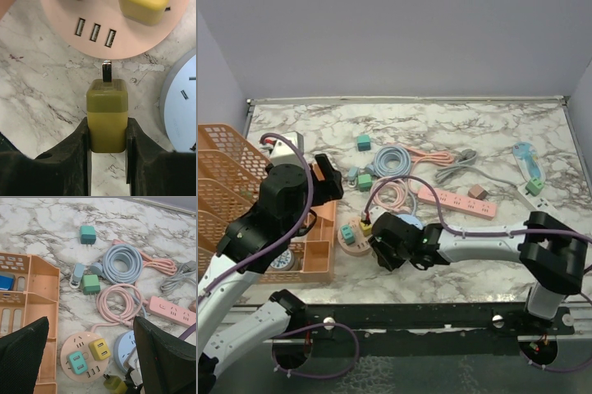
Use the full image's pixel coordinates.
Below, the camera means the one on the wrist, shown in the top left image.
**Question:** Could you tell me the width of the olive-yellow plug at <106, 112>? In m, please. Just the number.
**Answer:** 0.026

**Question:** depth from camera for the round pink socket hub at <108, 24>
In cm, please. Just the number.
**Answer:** 12.5

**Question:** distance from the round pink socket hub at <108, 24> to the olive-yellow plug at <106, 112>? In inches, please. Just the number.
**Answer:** 2.5

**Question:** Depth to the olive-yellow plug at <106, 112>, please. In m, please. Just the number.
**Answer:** 0.111

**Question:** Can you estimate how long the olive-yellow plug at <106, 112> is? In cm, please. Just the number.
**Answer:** 6.3

